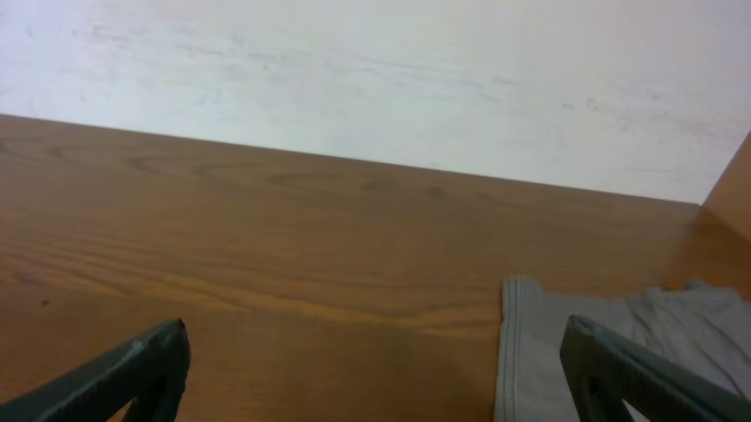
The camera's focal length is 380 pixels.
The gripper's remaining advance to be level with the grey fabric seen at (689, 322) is 21 cm.
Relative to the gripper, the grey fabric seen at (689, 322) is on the right.
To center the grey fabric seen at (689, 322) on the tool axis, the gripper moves 30 cm to the right and 17 cm down.
